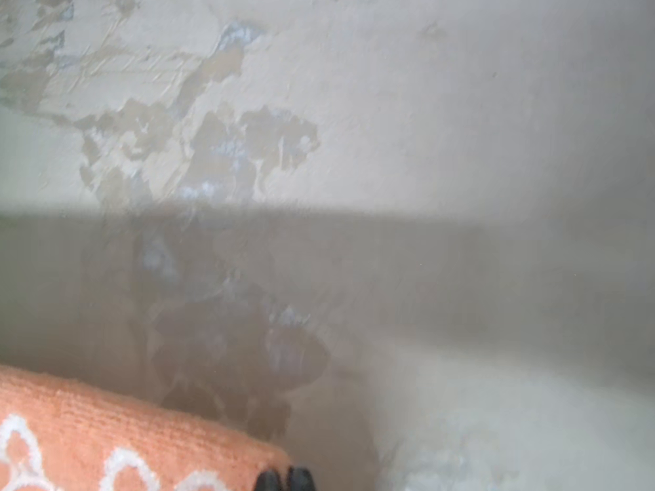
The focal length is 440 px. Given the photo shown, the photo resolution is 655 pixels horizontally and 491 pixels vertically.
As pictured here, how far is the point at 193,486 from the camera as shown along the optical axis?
11.0 cm

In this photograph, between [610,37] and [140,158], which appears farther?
[140,158]

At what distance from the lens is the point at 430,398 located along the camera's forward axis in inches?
6.37

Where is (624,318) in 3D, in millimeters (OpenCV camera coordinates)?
(93, 22, 150)

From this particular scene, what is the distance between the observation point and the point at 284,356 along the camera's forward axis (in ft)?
0.58

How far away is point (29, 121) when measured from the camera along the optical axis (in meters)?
0.23

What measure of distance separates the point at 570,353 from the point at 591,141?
66mm

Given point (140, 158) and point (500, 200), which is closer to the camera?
point (500, 200)

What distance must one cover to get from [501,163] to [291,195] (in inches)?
3.15

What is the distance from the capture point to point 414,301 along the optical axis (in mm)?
167

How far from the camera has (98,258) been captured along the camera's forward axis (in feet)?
0.69

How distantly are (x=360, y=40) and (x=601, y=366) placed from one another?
0.464 feet

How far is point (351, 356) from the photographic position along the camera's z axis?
6.73 inches

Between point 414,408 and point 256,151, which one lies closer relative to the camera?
point 414,408

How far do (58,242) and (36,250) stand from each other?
1.6 cm

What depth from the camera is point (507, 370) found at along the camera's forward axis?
157 millimetres

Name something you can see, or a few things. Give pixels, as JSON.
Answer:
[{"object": "lifted orange towel", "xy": [68, 474]}]

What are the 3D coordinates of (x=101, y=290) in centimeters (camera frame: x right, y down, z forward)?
(-11.1, 2.1, 20.6)
